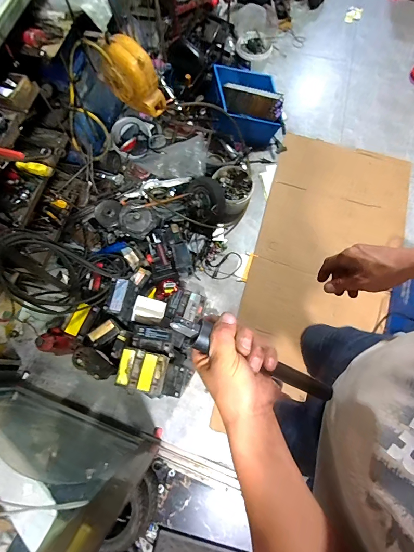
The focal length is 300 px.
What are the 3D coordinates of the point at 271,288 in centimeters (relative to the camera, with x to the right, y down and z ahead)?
(31.0, 6.1, 144.1)

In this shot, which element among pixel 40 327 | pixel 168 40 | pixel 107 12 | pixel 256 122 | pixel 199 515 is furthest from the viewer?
pixel 168 40

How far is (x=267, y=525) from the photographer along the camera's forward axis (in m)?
0.283

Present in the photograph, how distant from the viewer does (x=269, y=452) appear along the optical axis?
31.3 cm

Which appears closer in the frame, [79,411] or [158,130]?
[79,411]

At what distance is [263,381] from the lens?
352 mm

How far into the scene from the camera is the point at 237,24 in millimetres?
1866

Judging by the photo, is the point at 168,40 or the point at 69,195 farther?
the point at 168,40

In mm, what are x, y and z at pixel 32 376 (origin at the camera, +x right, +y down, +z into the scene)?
(-772, 443, 1321)

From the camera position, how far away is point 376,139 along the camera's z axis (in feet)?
5.554

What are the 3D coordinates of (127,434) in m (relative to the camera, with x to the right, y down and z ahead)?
(-0.321, 0.640, 1.207)

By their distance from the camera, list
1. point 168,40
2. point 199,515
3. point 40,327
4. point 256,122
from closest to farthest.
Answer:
point 199,515
point 40,327
point 256,122
point 168,40

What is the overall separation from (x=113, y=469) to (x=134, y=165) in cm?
136.4

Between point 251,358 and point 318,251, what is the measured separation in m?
1.310

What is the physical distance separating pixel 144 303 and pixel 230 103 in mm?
1170

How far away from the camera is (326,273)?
1.840 feet

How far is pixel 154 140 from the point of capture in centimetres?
145.5

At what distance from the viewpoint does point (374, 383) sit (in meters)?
0.333

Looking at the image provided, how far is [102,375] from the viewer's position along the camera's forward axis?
110.6 cm

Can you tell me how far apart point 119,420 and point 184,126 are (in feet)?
4.867

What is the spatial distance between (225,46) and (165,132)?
0.647 m

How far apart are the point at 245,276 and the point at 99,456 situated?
0.971 meters

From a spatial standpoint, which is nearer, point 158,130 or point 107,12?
point 107,12
